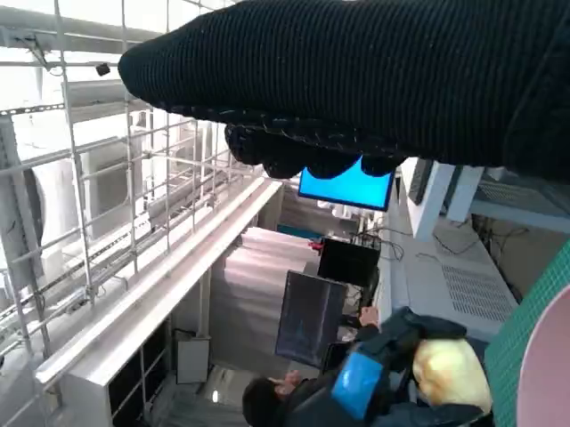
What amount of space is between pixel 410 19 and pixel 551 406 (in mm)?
270

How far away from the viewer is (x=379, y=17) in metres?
0.074

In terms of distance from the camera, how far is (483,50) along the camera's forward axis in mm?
67

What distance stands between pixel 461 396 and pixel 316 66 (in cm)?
21.8

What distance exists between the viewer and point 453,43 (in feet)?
0.229

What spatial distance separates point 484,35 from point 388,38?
1.8 cm

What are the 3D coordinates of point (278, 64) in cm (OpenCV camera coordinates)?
(-0.1, -3.2, 7.7)

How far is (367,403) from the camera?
0.208 meters

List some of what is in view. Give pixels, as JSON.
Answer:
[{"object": "person", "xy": [276, 400]}]

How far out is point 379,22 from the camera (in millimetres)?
74

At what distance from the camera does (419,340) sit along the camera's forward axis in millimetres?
237

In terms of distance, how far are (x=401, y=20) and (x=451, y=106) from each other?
0.020 meters

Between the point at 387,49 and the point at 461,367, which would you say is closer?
the point at 387,49

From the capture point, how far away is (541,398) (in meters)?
0.232

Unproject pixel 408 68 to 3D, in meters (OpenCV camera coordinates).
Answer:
(0.025, -0.029, 0.072)

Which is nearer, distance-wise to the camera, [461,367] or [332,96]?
[332,96]

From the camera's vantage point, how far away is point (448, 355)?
22.5cm
